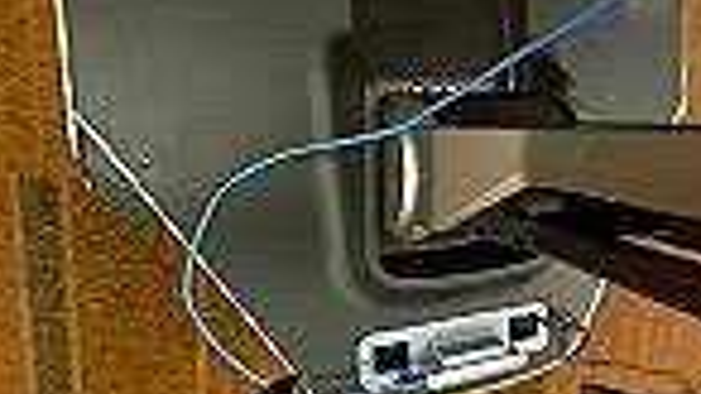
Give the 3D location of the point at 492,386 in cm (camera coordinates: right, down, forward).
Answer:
(13.9, 18.6, 41.8)

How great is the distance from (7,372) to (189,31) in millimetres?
591

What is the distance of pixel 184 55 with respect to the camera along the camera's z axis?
0.35m

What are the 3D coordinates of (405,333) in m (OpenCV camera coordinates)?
(0.053, 0.131, 0.410)

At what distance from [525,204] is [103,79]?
1.041 feet

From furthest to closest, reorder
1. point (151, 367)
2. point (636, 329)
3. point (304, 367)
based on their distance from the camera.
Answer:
1. point (636, 329)
2. point (151, 367)
3. point (304, 367)

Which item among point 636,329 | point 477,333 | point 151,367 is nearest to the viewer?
point 477,333

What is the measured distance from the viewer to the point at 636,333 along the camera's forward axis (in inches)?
39.85

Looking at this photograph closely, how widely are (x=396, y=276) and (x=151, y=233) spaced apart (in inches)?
16.65

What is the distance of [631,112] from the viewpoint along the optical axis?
493mm

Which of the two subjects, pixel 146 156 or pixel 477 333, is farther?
pixel 477 333

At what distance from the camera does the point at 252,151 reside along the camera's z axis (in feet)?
1.19

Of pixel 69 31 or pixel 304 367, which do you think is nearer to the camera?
pixel 69 31

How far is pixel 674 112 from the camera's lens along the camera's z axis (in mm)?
514

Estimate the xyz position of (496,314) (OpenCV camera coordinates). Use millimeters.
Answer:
(151, 121, 441)

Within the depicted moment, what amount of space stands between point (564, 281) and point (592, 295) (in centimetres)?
4.8

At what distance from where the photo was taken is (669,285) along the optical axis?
167 mm

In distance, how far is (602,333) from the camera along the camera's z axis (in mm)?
977

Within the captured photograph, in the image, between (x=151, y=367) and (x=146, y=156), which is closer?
(x=146, y=156)

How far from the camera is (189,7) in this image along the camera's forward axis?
351mm

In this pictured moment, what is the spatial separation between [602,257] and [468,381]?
270mm

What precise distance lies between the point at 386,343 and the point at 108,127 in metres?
0.30

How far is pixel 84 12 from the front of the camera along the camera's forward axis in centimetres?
33.3
